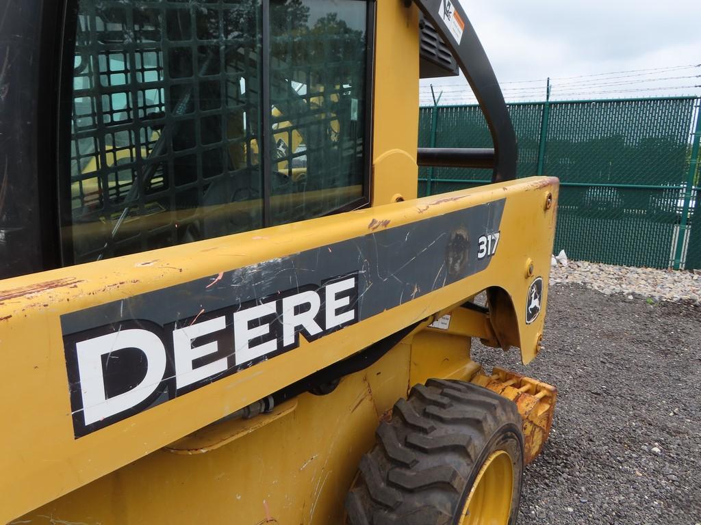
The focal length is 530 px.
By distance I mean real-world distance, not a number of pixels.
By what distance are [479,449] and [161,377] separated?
46.3 inches

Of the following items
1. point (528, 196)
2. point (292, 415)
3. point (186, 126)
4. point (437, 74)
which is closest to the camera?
point (186, 126)

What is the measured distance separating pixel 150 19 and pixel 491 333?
2.16m

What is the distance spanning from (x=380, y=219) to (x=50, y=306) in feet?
2.62

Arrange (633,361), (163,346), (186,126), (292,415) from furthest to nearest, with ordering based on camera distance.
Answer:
(633,361) > (292,415) > (186,126) > (163,346)

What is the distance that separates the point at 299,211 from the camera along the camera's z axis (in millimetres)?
1529

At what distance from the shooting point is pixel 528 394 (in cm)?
290

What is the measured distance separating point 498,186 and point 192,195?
4.05 ft

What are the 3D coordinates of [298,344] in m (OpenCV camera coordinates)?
(-0.11, 0.18, 1.15)

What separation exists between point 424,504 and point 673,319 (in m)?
5.44

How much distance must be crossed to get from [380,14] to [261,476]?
1431 millimetres

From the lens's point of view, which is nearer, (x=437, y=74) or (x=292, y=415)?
(x=292, y=415)

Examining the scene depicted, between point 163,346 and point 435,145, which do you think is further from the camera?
point 435,145

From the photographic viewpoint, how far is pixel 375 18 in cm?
164

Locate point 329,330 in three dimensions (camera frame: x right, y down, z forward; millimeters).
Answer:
(-48, 157, 1230)

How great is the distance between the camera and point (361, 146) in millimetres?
1714

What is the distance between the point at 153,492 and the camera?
1244mm

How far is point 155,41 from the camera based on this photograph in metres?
1.11

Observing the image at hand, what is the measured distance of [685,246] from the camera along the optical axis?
775 centimetres

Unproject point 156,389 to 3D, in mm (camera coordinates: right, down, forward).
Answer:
(-321, 210, 882)

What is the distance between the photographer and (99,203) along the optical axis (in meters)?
1.13

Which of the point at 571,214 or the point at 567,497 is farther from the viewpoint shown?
the point at 571,214

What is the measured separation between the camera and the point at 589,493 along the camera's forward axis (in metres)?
2.85
